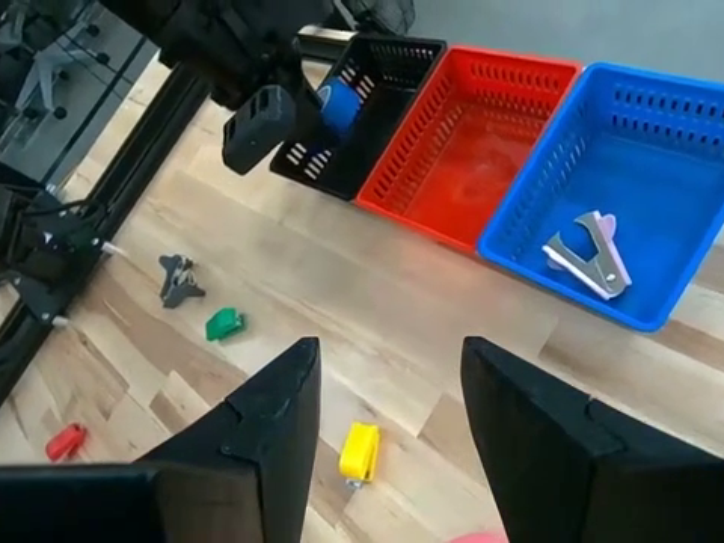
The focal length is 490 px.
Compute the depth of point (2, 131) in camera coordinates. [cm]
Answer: 318.6
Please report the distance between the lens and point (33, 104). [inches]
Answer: 122.7
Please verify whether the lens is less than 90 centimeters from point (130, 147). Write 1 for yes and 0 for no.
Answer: 1
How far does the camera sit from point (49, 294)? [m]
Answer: 0.595
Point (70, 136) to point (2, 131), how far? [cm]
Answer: 79.2
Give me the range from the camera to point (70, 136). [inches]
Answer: 111.0
